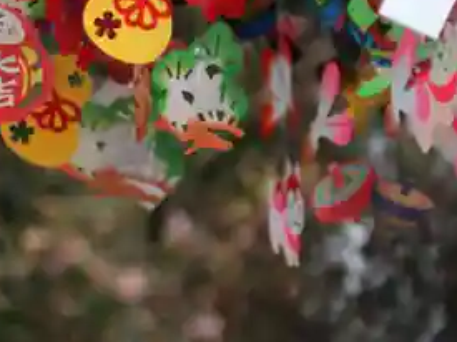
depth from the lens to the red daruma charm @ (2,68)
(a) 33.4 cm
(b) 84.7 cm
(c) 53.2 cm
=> (b) 84.7 cm
